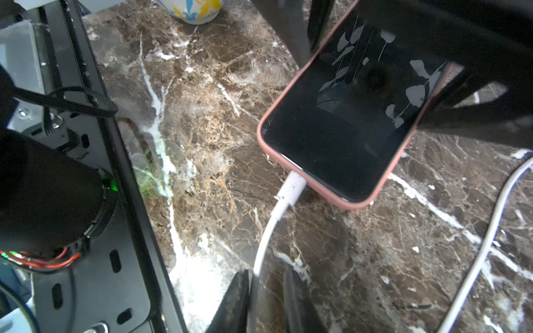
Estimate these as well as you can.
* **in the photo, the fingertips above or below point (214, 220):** below
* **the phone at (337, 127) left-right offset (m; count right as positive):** +0.039
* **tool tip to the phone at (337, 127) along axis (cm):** 3.8
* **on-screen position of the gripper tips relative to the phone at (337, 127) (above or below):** below
